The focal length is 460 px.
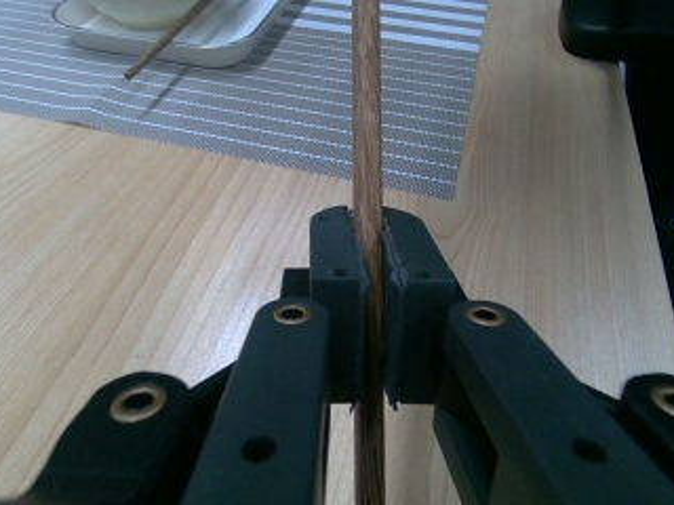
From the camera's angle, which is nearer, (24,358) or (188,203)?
(24,358)

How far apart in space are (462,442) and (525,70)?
0.293 meters

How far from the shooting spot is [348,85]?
0.956ft

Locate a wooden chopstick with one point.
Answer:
(367, 127)

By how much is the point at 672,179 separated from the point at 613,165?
0.189 metres

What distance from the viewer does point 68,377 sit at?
172 millimetres

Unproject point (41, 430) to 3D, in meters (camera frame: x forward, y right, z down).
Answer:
(0.160, -0.105, 0.063)

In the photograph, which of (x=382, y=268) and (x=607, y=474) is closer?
(x=607, y=474)

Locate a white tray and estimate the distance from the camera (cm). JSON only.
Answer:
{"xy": [234, 49], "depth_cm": 29.2}

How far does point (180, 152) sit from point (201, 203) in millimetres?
42

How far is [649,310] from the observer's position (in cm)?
19.1

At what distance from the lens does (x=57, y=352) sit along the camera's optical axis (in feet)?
0.584

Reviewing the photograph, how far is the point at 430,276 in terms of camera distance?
0.083m

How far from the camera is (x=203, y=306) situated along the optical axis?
19.2 cm

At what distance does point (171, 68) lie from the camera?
0.994 ft

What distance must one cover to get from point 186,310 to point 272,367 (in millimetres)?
137

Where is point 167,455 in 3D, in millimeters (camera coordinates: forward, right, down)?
(54, -20, 24)

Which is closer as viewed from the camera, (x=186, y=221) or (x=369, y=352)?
(x=369, y=352)

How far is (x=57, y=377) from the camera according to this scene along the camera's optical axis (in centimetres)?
17.2
